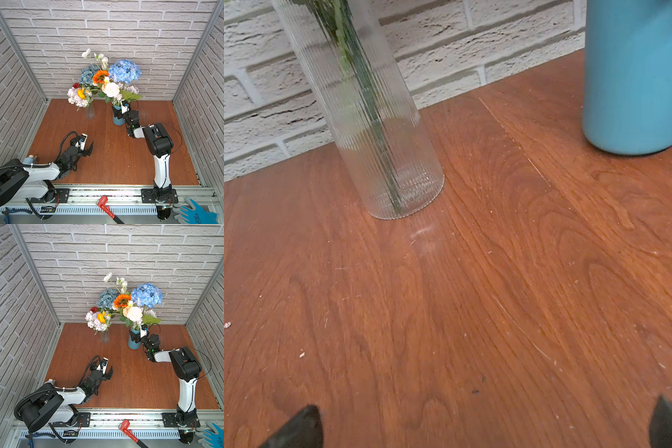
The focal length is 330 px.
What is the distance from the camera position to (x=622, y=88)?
0.262 metres

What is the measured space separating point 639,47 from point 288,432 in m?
0.296

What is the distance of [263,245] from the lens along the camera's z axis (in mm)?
373

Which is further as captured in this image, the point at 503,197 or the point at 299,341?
the point at 503,197

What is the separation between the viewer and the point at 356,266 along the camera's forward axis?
1.011ft

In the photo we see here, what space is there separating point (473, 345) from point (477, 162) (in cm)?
20.6

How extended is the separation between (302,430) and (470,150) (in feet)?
1.102

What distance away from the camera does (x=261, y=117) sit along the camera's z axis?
494mm

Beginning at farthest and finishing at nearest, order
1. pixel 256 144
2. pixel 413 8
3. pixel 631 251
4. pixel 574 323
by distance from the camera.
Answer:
pixel 256 144 > pixel 413 8 > pixel 631 251 > pixel 574 323

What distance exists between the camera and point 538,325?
8.42 inches

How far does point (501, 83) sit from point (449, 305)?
361 mm

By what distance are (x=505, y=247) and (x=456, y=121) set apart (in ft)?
0.772

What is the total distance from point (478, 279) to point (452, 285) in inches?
0.81

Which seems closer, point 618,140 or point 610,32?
point 610,32

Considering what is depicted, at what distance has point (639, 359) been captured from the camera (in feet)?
0.586

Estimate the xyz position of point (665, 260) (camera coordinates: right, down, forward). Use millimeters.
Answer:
(154, 24, 216)

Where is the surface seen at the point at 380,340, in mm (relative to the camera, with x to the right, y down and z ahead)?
(-46, 78, 245)

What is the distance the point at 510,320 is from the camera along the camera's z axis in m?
0.223

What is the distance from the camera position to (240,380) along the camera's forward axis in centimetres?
26.0

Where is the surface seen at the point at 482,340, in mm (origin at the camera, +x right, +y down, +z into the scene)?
(24, 73, 220)

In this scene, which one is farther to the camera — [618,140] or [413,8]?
[413,8]

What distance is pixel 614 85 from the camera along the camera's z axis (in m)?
0.265

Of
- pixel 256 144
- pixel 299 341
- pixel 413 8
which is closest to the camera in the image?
pixel 299 341
